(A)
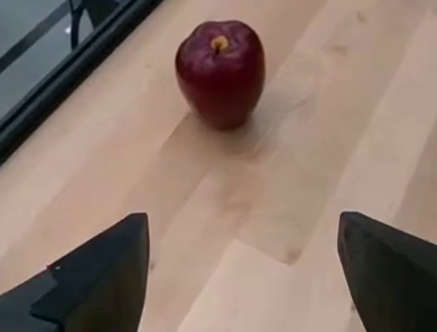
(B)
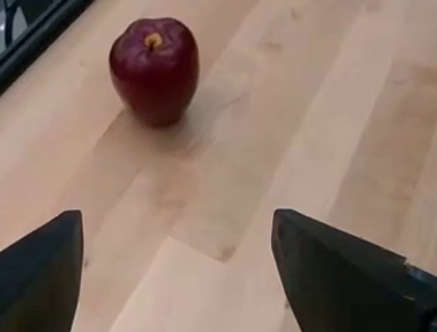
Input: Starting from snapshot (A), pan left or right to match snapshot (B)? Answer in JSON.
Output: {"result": "right"}
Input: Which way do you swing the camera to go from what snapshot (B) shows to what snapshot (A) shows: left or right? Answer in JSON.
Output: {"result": "left"}
